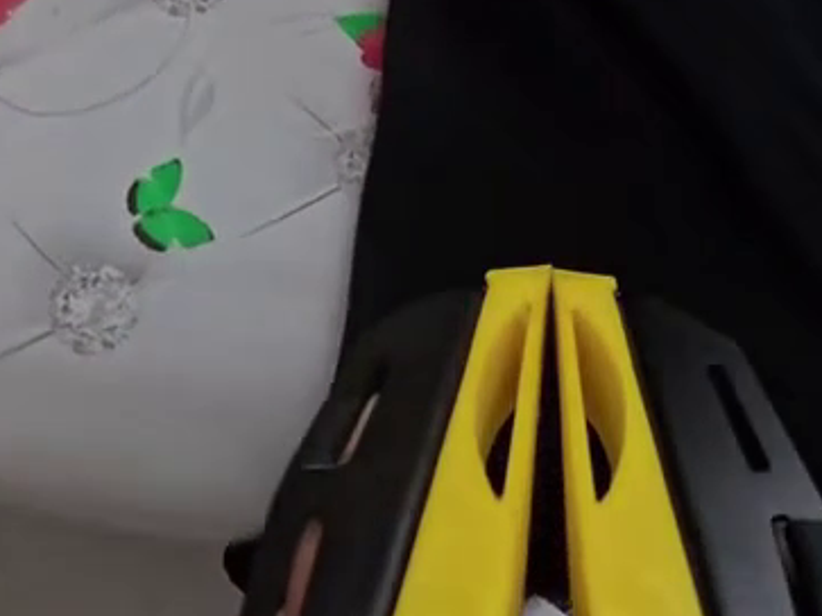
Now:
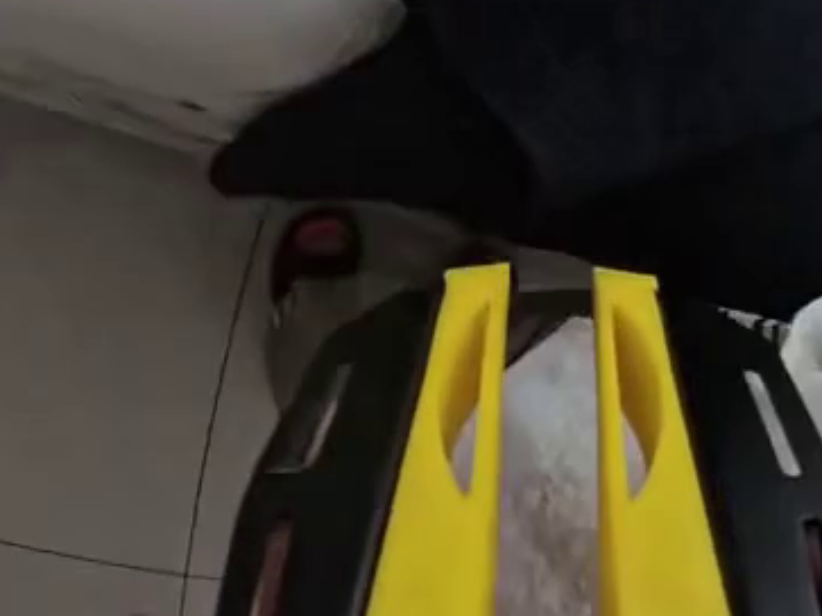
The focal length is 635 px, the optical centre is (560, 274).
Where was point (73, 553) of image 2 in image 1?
out of view
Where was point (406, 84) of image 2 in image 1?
hidden
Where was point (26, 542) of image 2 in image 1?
out of view
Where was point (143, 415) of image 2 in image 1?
out of view
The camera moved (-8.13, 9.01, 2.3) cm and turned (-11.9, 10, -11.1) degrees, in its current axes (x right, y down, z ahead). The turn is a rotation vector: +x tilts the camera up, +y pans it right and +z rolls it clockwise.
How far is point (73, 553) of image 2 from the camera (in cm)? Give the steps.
Same point in image 1: out of view, so can't triangulate
Estimated depth ≈ 74.1 cm
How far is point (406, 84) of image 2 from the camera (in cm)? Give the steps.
Same point in image 1: hidden, so can't triangulate
Estimated depth ≈ 19.9 cm
